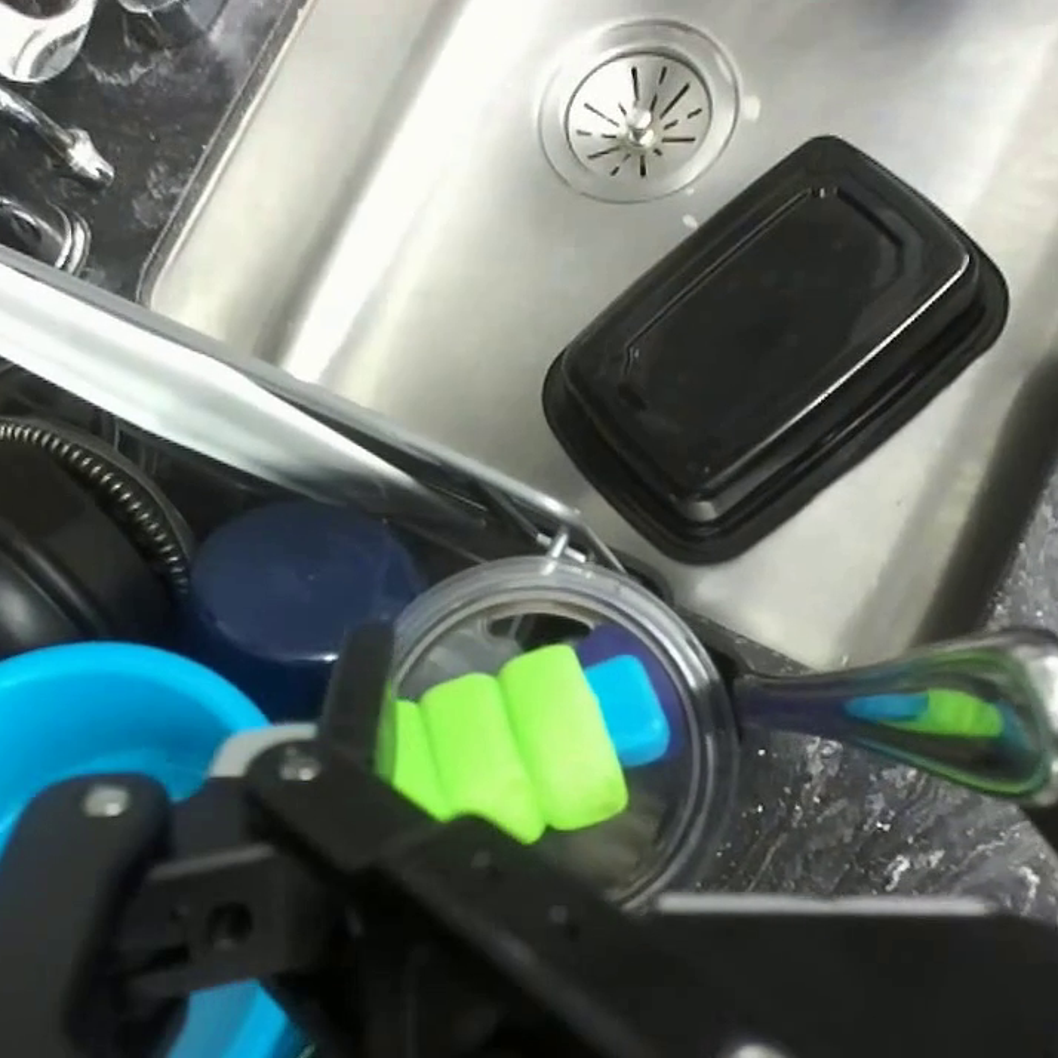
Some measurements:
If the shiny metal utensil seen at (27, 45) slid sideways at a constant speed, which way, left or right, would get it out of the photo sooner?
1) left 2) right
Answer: 1)
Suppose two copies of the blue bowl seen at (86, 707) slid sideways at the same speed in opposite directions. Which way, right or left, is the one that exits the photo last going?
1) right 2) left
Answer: 1)
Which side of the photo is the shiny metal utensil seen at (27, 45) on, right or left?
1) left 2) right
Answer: 1)
